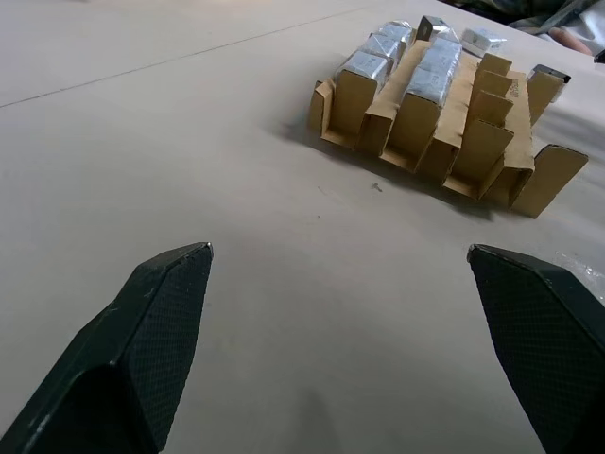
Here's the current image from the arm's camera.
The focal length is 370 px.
At what distance from the camera does pixel column 322, row 183 appear? Give it in cm.
approximately 24 cm
At what distance from the camera does pixel column 579, row 323 appear? Give it in cm.
approximately 6 cm
At what distance from the camera does pixel column 147, row 299 appear? Give it in cm.
approximately 7 cm
At what distance from the camera does pixel column 323, row 90 appear? Give it in cm.
approximately 26 cm
At what distance from the camera does pixel column 340, row 259 appear? Give it in cm.
approximately 19 cm
At what distance from the camera does pixel column 560, row 183 appear? Give it in cm.
approximately 23 cm
Where along the depth axis is pixel column 544, row 94, counting from the camera? Give it in cm.
approximately 32 cm
What's the straight distance from pixel column 560, row 183 over to pixel column 544, row 94? Give it in cm.
approximately 14 cm
